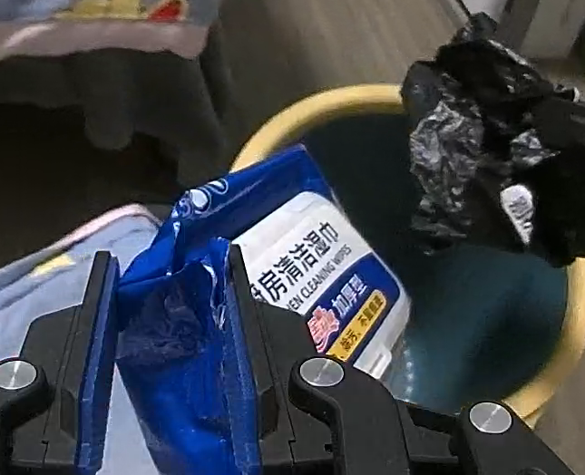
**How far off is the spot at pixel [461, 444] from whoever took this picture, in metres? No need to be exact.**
Roughly 0.08m.

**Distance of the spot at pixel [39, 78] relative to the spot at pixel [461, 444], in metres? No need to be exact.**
0.49m or so.

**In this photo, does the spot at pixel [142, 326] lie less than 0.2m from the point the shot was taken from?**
yep

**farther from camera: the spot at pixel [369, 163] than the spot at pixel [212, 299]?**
yep

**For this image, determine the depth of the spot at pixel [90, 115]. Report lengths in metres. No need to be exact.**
The depth is 0.48m.

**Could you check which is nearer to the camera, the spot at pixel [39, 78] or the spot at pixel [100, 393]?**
The nearer one is the spot at pixel [100, 393].

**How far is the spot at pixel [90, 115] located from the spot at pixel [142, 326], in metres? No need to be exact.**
About 0.41m.

